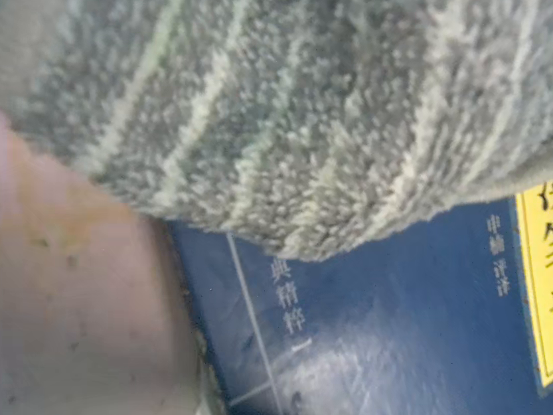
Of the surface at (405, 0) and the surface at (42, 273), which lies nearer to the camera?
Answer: The surface at (405, 0)
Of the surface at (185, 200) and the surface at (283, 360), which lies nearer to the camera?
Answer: The surface at (185, 200)
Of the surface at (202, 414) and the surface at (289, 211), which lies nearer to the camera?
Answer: The surface at (289, 211)
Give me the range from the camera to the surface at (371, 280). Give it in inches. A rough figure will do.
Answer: Roughly 4 in
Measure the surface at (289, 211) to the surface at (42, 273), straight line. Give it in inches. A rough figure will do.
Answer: Roughly 2 in
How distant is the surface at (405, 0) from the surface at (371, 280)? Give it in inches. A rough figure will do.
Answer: Roughly 2 in
